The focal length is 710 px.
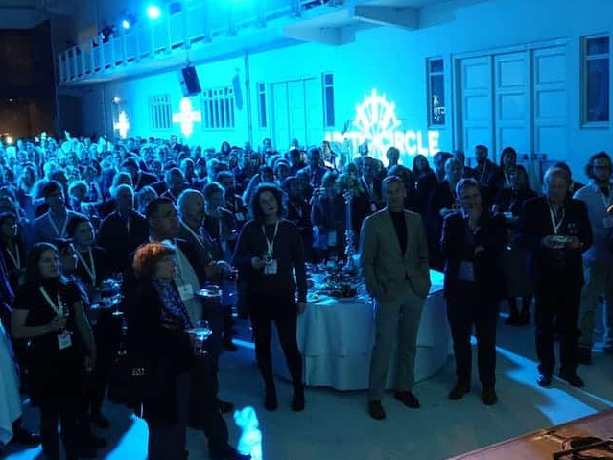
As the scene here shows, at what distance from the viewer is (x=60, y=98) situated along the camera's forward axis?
3623 cm

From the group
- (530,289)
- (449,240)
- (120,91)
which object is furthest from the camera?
(120,91)

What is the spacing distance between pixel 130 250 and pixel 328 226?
2.90 meters

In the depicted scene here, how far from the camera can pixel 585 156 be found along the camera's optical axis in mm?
10107

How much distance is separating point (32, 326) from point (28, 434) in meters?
1.50

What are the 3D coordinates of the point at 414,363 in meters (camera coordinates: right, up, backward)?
(0.93, -1.15, -6.16)

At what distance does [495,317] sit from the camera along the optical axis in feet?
19.1

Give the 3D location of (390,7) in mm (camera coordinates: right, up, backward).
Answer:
(1511, 4009, -12693)

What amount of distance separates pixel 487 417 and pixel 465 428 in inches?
11.3

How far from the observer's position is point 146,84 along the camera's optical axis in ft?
92.1

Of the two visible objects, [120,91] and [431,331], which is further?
[120,91]

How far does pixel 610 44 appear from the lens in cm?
954

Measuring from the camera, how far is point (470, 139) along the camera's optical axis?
12.4 metres

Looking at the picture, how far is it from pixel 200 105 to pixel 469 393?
18408mm

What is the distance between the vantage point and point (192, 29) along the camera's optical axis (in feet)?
59.7

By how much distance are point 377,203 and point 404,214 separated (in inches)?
126

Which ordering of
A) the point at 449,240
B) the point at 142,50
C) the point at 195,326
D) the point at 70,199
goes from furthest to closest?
the point at 142,50
the point at 70,199
the point at 449,240
the point at 195,326

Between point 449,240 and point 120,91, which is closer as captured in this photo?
point 449,240

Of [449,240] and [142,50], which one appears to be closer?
[449,240]

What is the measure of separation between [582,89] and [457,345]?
569cm

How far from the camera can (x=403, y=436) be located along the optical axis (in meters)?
5.30

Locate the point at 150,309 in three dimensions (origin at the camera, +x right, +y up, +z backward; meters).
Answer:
(-0.88, -0.45, -3.93)

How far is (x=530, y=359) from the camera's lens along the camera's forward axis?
6.81m
